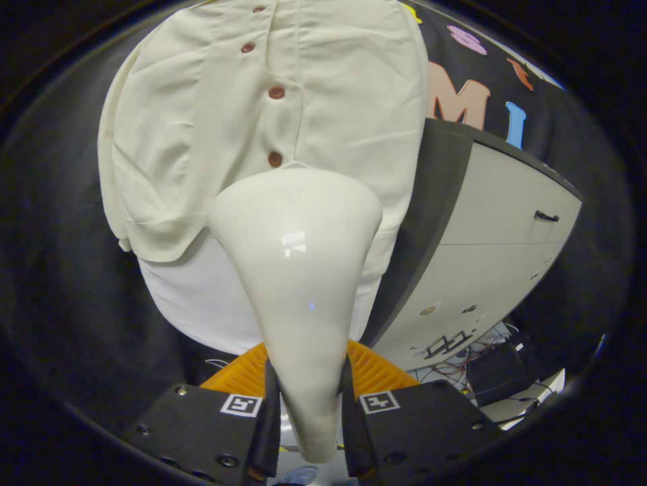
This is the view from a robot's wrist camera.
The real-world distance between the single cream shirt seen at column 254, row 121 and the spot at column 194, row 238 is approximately 14.3 centimeters.
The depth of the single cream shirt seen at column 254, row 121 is 15.0 centimeters.
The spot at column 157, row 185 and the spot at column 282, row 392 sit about 22.7 centimeters from each other.
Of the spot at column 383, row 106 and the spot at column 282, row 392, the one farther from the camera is the spot at column 383, row 106.
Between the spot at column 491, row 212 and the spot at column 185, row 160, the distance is 34.0 centimeters.
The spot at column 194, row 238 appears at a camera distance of 19.6 centimeters.
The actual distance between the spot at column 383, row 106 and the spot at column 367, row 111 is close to 1.7 centimeters.
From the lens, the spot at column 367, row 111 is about 15.3 centimeters away.
